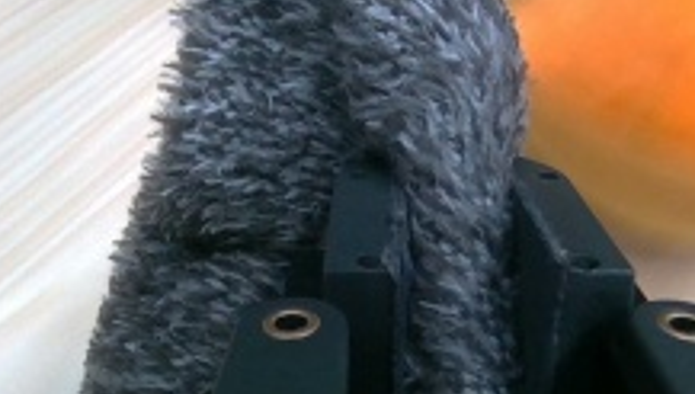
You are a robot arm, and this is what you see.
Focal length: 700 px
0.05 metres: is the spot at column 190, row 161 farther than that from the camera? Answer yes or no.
Yes
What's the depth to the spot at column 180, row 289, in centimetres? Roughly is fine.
10 centimetres
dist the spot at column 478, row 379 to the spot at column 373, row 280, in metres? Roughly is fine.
0.02 metres
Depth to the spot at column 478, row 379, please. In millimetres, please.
82 millimetres
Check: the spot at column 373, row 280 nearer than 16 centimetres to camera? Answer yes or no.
Yes
